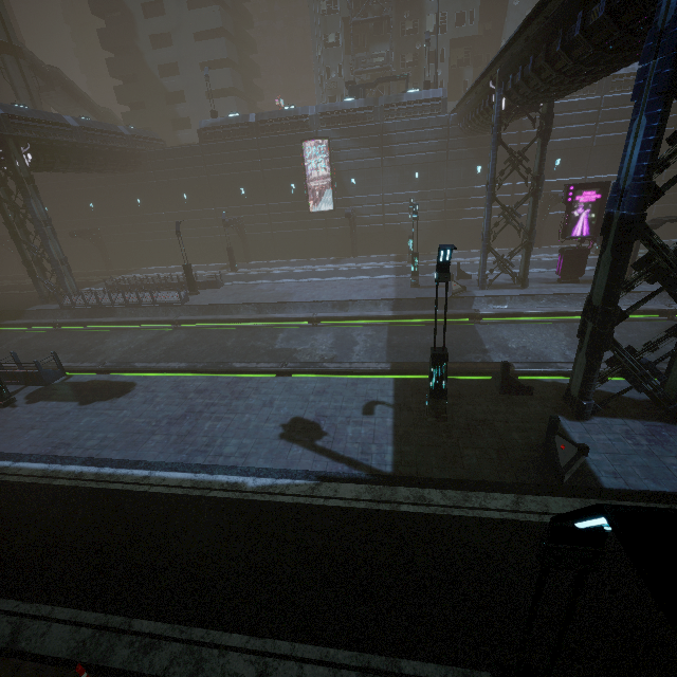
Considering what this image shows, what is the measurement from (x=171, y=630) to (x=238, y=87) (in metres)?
55.9

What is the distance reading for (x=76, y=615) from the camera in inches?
262

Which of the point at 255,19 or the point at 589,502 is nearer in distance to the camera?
the point at 589,502

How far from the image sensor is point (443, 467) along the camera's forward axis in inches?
364

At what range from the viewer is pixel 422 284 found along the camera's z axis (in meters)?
25.0

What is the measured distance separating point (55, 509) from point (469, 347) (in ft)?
56.7

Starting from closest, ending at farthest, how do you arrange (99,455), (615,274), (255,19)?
(615,274) → (99,455) → (255,19)

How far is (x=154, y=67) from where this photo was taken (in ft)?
145

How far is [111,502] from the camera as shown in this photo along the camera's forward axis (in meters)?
9.07

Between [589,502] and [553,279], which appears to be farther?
[553,279]

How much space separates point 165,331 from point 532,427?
73.8 feet

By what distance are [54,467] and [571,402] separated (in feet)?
53.8

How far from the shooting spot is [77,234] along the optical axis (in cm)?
3684

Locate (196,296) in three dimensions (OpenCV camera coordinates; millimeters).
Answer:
(-11342, -3331, 26984)

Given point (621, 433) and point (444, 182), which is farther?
point (444, 182)

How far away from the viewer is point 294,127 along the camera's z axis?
32.4 meters

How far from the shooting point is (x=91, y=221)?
39250mm

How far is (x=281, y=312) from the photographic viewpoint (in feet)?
78.0

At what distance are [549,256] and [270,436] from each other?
1149 inches

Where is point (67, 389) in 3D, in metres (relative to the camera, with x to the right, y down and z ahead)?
(-11.96, 2.26, 14.92)

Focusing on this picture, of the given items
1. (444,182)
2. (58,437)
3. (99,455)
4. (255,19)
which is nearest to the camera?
(99,455)

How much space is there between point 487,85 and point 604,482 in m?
21.4

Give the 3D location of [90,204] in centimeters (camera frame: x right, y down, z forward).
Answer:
(-2821, -1522, 3850)
